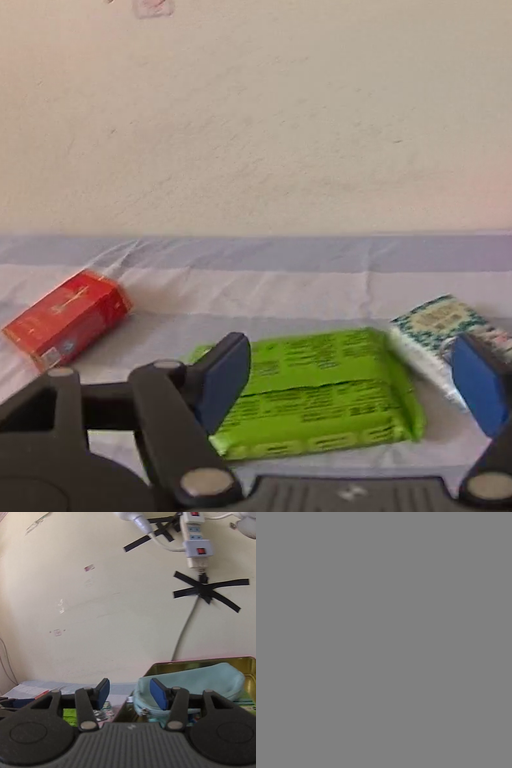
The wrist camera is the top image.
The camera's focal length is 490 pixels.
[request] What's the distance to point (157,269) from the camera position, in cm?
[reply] roughly 41.5 cm
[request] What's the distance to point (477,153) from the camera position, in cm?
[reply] roughly 37.7 cm
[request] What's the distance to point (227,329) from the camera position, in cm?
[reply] roughly 33.8 cm
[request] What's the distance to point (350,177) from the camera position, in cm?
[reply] roughly 41.0 cm
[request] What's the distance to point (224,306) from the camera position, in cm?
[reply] roughly 36.0 cm
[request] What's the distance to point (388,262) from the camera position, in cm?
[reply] roughly 38.5 cm
